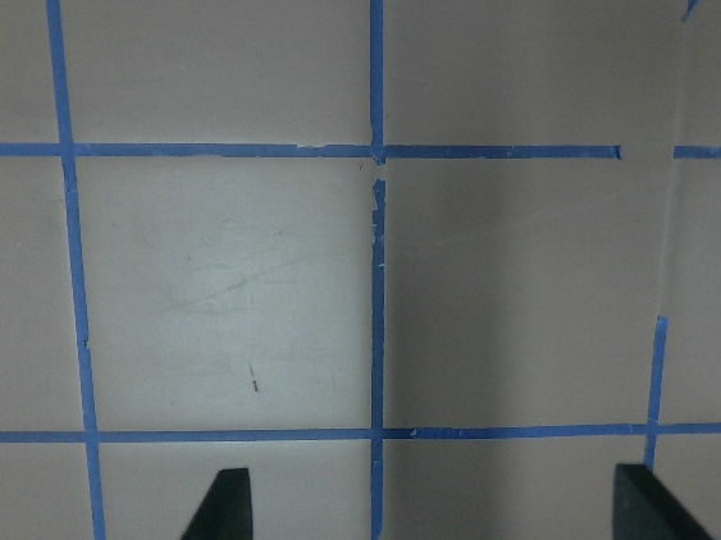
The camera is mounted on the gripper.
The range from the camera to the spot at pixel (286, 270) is 0.480m.
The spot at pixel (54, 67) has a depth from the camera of 0.448m.
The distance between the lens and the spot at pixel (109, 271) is 0.479m.
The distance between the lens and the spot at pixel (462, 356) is 0.495m.
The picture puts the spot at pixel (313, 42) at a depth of 0.446m.
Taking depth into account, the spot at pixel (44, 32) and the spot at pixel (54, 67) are 0.025m apart.
